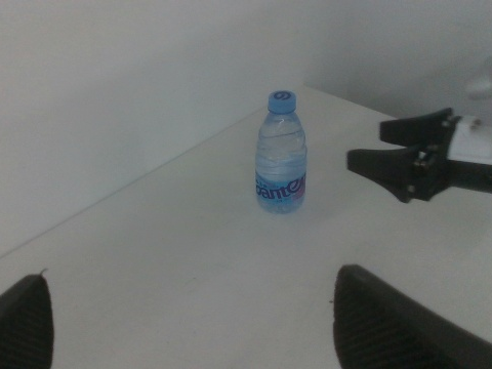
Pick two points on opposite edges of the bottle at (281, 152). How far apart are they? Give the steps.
True size ~ 5.9 cm
Opposite edges: (256, 152), (305, 152)
Size in the image = 305 - 256 = 49 px
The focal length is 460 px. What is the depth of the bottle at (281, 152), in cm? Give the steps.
Depth = focal length * true size / size in the image = 460 * 5.9 / 49 = 55.4 cm
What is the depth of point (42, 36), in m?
0.524
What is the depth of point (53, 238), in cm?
65.1
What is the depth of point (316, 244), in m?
0.569
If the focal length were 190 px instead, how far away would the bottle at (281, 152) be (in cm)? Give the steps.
Depth = focal length * true size / size in the image = 190 * 5.9 / 49 = 22.9 cm
